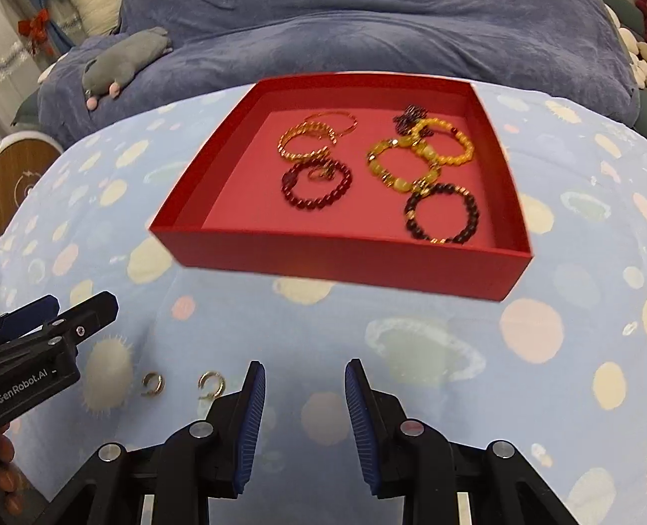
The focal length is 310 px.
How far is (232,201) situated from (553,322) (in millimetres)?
274

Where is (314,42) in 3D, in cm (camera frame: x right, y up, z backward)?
(-1.5, 63.1, -71.8)

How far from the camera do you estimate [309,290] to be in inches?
8.03

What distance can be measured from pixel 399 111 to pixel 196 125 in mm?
275

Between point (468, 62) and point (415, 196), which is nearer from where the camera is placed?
point (415, 196)

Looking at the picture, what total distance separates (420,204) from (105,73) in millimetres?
1224

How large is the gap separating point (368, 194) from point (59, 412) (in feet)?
1.07

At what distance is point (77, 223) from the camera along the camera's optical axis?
0.31m

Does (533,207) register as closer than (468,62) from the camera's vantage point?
Yes

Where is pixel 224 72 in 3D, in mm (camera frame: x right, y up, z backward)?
(-282, 580, -767)

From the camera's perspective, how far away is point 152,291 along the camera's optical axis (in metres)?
0.23

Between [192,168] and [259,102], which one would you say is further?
[259,102]

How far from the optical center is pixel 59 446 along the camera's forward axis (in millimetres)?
150

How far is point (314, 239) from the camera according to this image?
0.17m

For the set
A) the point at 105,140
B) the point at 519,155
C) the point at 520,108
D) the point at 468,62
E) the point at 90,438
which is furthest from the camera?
the point at 468,62

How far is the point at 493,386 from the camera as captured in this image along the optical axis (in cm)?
15.1

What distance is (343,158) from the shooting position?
28.0 centimetres

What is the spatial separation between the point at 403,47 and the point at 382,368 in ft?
2.78

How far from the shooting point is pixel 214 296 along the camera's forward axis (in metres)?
0.21

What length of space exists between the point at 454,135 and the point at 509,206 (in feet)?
0.47

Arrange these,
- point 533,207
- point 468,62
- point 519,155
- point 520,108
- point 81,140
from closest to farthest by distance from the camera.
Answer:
point 533,207
point 519,155
point 520,108
point 81,140
point 468,62

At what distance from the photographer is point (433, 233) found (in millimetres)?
217

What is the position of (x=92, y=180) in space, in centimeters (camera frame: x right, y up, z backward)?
(-35.0, 13.9, -36.9)
